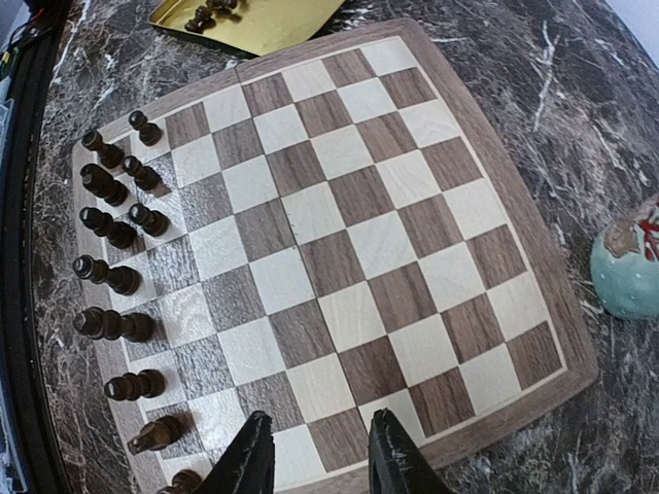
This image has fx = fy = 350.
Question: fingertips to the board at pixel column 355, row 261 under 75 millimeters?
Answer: no

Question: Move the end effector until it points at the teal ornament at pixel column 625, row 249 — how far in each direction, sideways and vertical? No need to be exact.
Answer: right by 191 millimeters / up by 16 millimeters

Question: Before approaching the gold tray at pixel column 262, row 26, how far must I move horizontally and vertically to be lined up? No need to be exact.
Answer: left by 53 millimeters / up by 149 millimeters

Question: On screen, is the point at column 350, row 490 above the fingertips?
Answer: no

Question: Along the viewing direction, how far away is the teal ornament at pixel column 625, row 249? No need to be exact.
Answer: 164 millimeters

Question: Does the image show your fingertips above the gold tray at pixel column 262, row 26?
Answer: no

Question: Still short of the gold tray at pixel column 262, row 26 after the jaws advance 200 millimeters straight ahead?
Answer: yes

